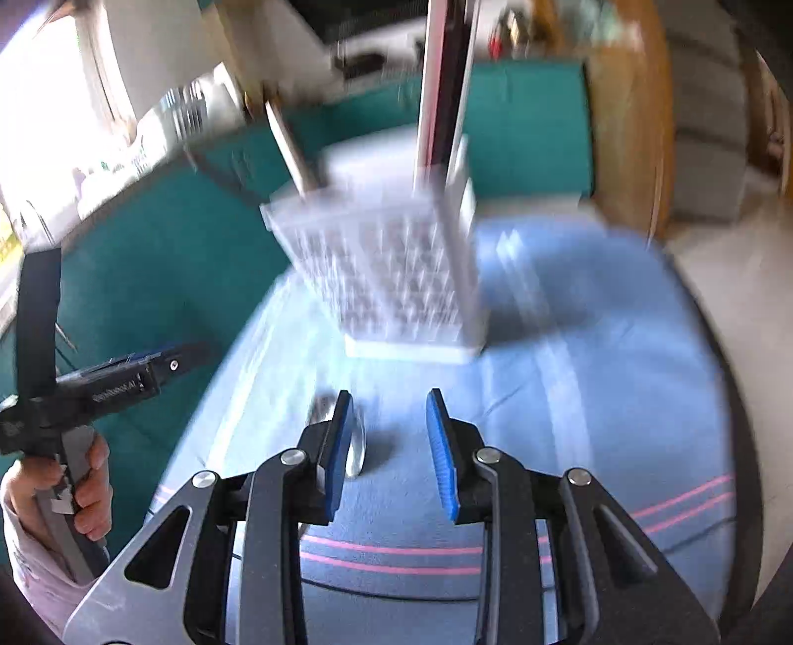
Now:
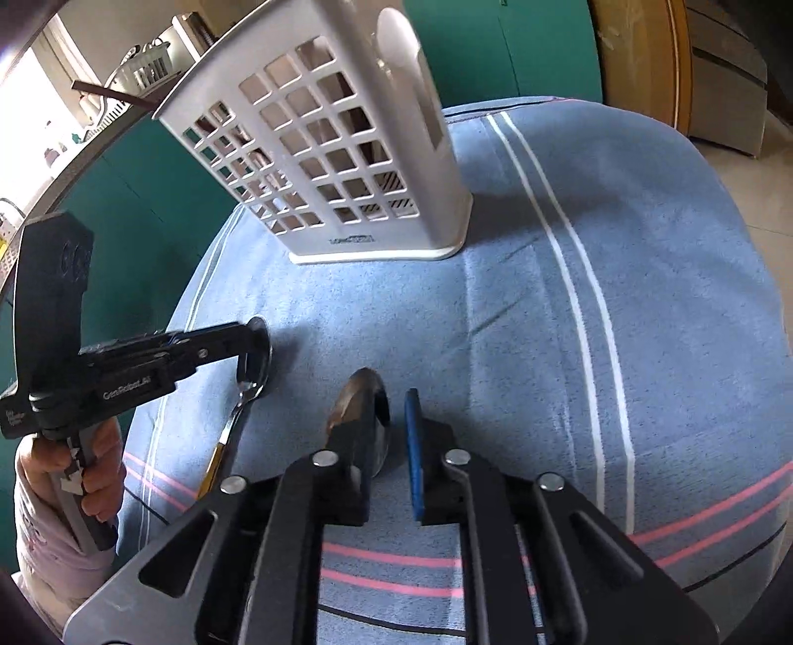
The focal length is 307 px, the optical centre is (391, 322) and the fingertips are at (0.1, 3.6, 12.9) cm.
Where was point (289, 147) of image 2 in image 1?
[376, 270]
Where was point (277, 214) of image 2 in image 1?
[349, 311]
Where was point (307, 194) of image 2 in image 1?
[381, 302]
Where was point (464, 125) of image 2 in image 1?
[485, 252]
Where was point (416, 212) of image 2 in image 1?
[457, 327]
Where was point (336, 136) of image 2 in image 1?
[415, 270]
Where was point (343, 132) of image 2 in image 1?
[422, 269]
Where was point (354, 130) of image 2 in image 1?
[430, 269]
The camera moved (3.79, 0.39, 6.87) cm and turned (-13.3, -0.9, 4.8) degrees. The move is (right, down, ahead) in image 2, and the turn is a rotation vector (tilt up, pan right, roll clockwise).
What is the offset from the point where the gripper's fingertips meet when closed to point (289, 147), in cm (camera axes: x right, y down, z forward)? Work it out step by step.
Match in image 1: (376, 270)
Lens distortion: too large to triangulate
Depth by eye ≈ 12.6 cm
Right of the camera ≈ -5.0 cm
Down from the camera ≈ -8.6 cm
Offset = (right, down, depth) - fingertips = (-5.0, -8.6, 12.6) - (0.1, 3.6, 12.9) = (-5.1, -12.2, -0.3) cm
Between the fingers? no
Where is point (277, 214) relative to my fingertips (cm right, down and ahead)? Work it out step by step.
Match in image 1: (349, 311)
Lens distortion: too large to triangulate
Depth by eye ≈ 18.0 cm
Right of the camera ≈ -7.4 cm
Down from the camera ≈ -7.0 cm
Offset = (right, down, depth) - fingertips = (-7.4, -7.0, 18.0) - (0.1, 3.6, 12.9) = (-7.5, -10.6, 5.1) cm
Between the fingers? no
